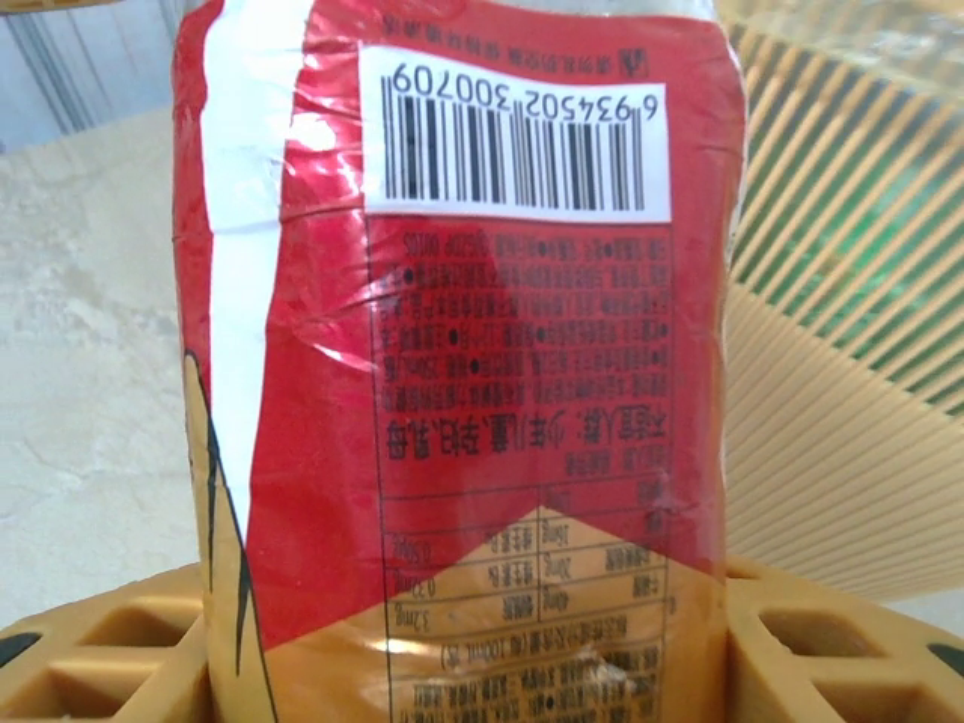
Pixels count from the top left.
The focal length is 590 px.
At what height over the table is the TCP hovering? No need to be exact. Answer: The drop is 23 centimetres.
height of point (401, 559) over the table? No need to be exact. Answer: Its height is 27 centimetres.
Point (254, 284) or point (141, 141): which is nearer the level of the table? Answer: It's point (141, 141).
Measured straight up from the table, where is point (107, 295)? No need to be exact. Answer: Its height is 0 centimetres.
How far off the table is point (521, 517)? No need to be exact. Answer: Its height is 27 centimetres.
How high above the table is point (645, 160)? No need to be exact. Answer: It's 29 centimetres up.
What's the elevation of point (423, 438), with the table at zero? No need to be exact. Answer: Its height is 28 centimetres.
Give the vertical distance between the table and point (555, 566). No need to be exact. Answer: Its height is 27 centimetres.
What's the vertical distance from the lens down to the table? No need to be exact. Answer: It's 32 centimetres up.
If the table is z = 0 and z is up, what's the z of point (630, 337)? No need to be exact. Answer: Its height is 28 centimetres.
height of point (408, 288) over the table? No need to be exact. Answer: Its height is 28 centimetres.
